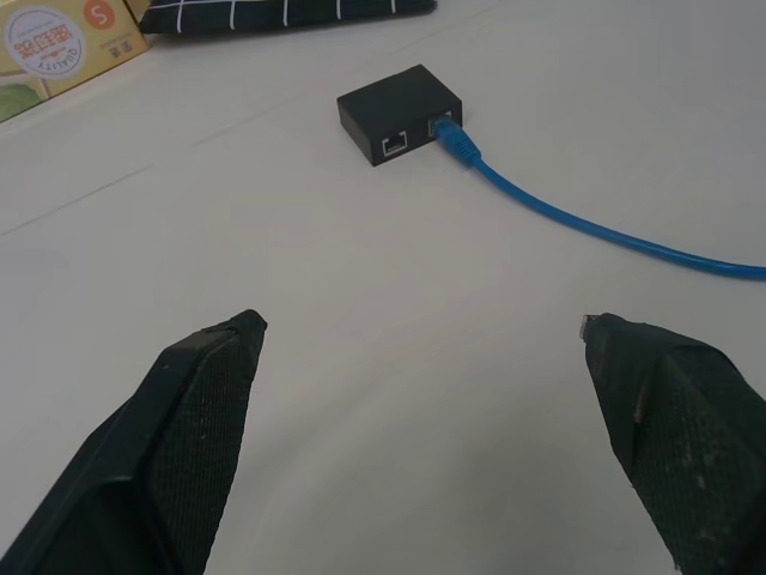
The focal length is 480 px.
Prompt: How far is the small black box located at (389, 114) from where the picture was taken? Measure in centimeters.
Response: 24.3 centimeters

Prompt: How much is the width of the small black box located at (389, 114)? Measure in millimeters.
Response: 57 millimeters

